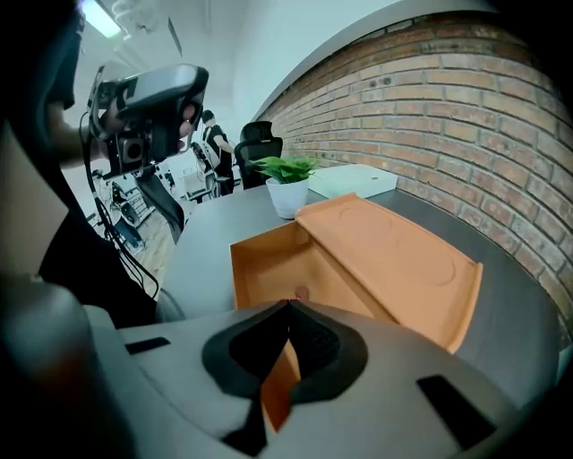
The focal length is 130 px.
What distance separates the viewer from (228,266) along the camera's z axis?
0.823 feet

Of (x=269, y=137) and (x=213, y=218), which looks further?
(x=269, y=137)

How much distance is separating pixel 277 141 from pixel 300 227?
121.7 centimetres

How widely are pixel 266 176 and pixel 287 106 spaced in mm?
721

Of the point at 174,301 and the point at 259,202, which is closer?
the point at 174,301

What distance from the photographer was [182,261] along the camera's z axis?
272mm

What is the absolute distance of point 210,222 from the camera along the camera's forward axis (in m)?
0.41

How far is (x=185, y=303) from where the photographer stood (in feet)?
0.61

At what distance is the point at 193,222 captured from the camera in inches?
17.10

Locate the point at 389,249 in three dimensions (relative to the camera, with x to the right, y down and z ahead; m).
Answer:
(0.126, 0.021, 0.143)

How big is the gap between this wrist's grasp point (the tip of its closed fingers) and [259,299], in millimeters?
99

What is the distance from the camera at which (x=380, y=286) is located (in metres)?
0.11

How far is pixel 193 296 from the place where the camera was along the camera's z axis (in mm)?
197

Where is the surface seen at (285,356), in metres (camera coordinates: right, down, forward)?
(-0.003, 0.144, 0.125)

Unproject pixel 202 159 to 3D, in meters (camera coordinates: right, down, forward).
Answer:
(-1.094, -0.949, 1.451)

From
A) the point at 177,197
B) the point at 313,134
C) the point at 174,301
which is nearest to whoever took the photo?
the point at 174,301

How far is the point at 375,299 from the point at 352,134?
783 mm

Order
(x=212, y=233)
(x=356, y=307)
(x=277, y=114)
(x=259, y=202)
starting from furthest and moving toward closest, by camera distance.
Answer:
(x=277, y=114) → (x=259, y=202) → (x=212, y=233) → (x=356, y=307)

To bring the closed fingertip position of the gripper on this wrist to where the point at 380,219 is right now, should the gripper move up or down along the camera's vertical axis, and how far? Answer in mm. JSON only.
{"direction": "up", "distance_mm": 74}

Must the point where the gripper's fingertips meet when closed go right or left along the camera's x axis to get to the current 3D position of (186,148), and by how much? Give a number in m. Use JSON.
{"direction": "left", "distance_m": 0.124}

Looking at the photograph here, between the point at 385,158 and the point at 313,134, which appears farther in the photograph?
the point at 313,134

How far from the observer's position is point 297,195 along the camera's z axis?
1.057 feet

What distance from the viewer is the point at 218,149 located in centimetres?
140.4

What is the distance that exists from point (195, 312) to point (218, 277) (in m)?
0.07

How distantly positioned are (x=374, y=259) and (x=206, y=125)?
209.6 cm

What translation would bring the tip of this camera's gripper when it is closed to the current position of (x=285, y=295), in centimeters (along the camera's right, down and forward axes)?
(0.3, 3.9, 8.2)

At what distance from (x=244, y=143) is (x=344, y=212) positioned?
108.5cm
